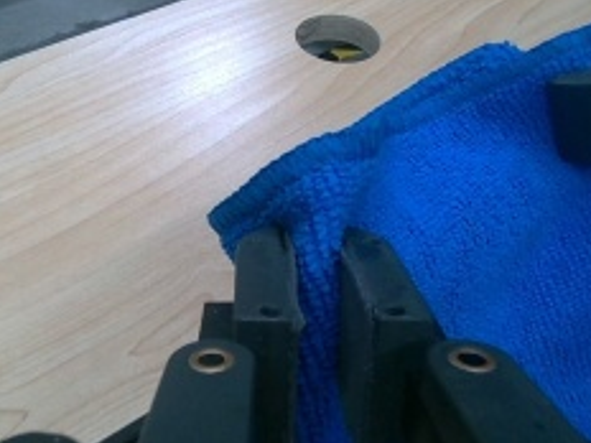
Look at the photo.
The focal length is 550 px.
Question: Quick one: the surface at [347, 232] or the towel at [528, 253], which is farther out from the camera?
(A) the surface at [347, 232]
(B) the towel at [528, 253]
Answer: (B) the towel at [528, 253]

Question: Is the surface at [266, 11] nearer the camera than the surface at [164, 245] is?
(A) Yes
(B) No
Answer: (B) No

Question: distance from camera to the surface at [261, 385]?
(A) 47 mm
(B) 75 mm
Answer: (B) 75 mm

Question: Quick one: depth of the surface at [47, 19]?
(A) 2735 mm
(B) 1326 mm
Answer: (B) 1326 mm

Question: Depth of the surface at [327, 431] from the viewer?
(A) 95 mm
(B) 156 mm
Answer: (A) 95 mm

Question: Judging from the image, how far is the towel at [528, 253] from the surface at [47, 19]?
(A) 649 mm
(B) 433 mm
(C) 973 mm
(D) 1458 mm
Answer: (D) 1458 mm

